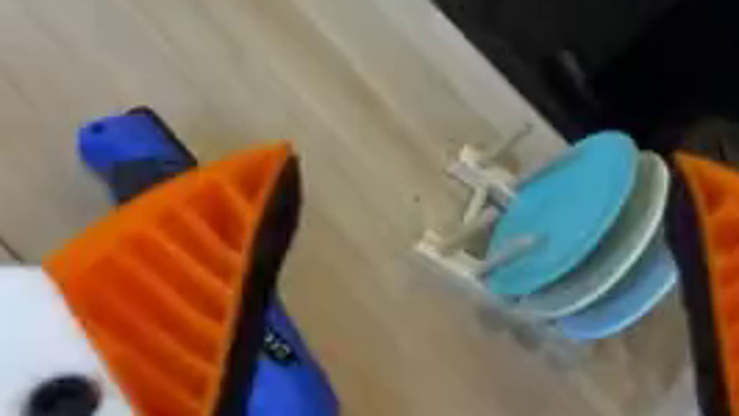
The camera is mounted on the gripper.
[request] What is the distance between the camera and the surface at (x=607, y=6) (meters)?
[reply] ~2.207 meters.
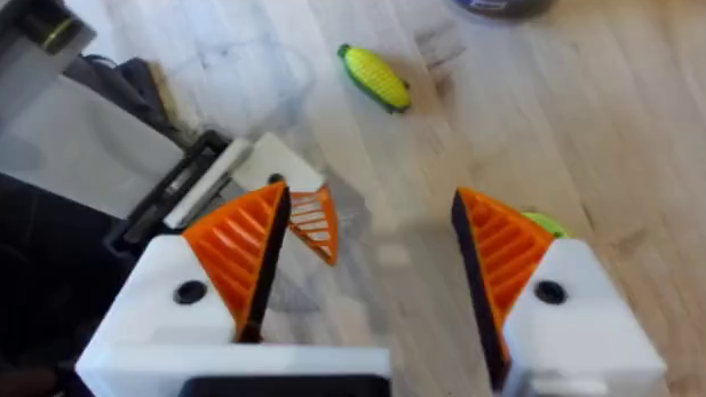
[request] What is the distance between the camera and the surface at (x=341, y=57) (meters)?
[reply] ~0.450 meters.
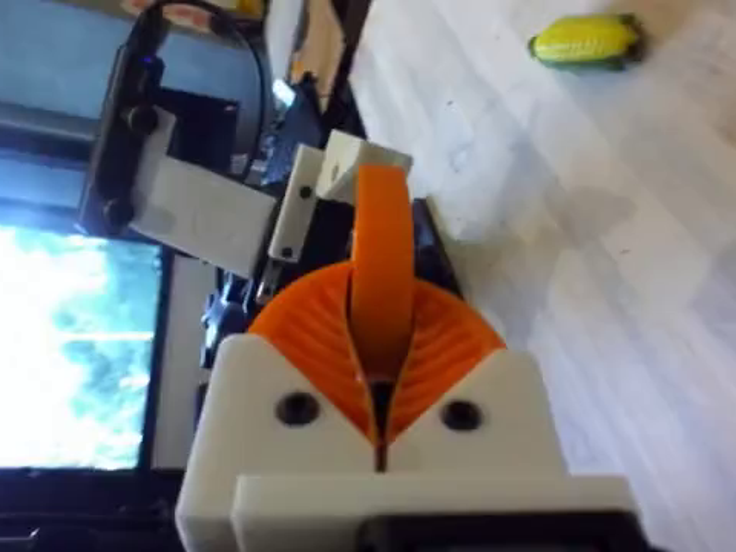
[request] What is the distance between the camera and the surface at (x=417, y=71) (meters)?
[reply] ~0.717 meters.
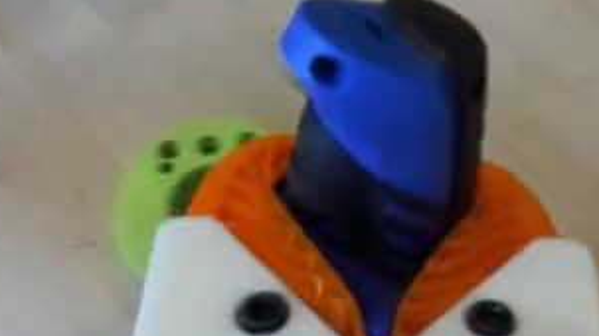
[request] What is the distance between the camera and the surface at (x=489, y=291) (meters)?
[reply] ~0.140 meters.
